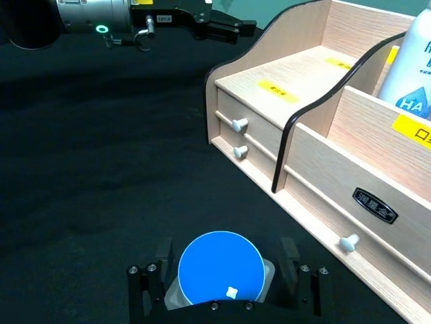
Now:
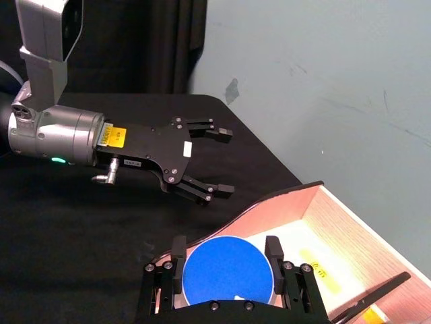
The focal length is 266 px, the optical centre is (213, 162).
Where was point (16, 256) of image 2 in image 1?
[88, 132]
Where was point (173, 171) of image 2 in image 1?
[201, 14]
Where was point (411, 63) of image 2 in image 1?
out of view
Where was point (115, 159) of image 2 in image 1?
[149, 16]
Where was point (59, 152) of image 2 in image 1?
[102, 17]
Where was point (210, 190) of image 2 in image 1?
[236, 25]
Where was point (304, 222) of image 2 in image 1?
[324, 45]
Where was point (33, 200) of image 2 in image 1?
[83, 101]
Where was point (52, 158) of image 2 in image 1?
[96, 28]
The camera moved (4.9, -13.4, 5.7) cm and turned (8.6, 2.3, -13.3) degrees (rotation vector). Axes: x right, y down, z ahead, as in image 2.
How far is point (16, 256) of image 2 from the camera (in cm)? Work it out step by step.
Same point in image 1: (88, 132)
Lens distortion: small
Corrected for the turn = (88, 132) rotated by (-8.6, -2.3, 13.3) degrees = (82, 142)
Parallax in y = 142 - 256 = -114 px
Pixels from centre = 142 - 162 = -20 px
Depth = (focal length × move down - pixels from centre × move ahead) / parallax = (266 × (-13.4) - (-20) × 5.7) / (-114) = (-3564.4 - (-114)) / (-114) = -3450.4 / (-114) = 30.3 cm
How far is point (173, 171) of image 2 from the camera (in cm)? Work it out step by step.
Same point in image 1: (201, 14)
Lens distortion: small
Corrected for the turn = (201, 14) rotated by (-8.6, -2.3, 13.3) degrees = (219, 62)
Parallax in y = 62 - 171 = -109 px
Pixels from centre = 62 - 162 = -100 px
Depth = (focal length × move down - pixels from centre × move ahead) / parallax = (266 × (-13.4) - (-100) × 5.7) / (-109) = (-3564.4 - (-570)) / (-109) = -2994.4 / (-109) = 27.5 cm
